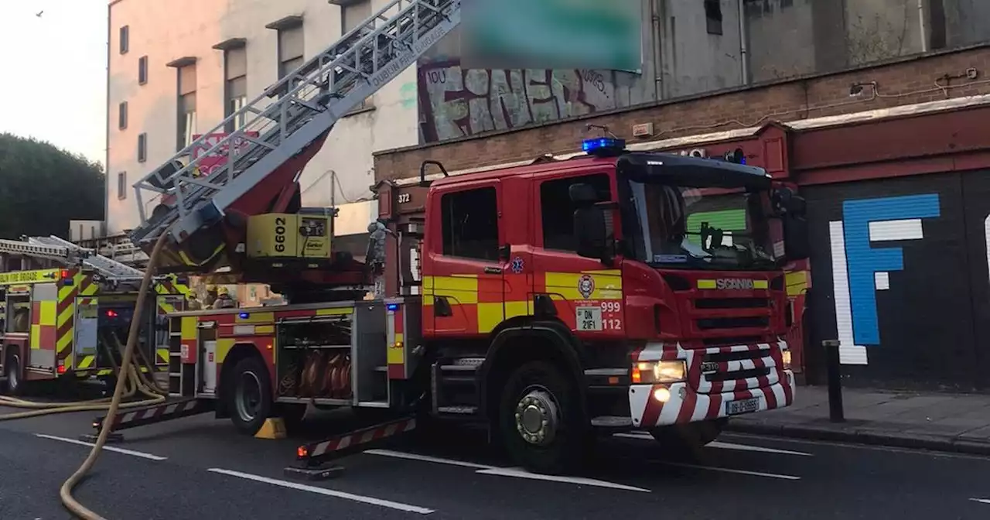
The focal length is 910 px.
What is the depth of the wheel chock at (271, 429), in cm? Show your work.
Opposite edges: (253, 435), (286, 435)
Physical size ≈ 39.0 cm
Size in the image = 286 − 253 = 33 px
Depth = focal length × physical size / size in the image = 910 × 39.0 / 33 = 1075.5 cm
